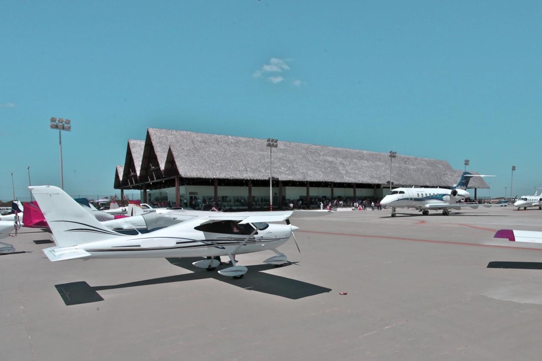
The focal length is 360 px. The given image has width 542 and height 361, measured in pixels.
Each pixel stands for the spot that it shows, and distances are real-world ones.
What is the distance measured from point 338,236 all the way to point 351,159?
152 ft

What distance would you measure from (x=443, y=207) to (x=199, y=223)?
35.6m

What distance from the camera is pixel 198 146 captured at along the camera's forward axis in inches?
1914

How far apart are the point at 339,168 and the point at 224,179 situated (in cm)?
2092

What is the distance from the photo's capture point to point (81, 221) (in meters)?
8.63

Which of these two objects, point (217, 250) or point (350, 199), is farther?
point (350, 199)

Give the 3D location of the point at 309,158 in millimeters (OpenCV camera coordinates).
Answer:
(6175, -3519, 58562)

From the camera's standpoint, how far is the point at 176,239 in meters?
9.45

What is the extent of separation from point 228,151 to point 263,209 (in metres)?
9.72

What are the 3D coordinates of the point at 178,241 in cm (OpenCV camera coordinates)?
(-240, 159, 945)

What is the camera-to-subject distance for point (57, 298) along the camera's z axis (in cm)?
821

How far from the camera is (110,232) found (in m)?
9.01

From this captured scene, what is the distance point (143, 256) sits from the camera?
29.6 feet

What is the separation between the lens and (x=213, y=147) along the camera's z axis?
50.2 m

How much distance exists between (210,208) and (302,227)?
862 inches

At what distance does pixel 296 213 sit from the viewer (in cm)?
1003

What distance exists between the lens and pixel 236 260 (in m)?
12.8

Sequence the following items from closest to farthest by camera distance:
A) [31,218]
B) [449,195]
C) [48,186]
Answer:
1. [48,186]
2. [31,218]
3. [449,195]

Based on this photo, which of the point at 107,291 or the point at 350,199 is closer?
the point at 107,291

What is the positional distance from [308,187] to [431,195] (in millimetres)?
20589

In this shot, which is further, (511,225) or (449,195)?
(449,195)

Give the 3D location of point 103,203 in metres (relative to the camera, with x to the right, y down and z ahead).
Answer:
(-33.35, 4.67, 72.12)

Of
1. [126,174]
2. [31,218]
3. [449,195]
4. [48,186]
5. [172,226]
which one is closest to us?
[48,186]
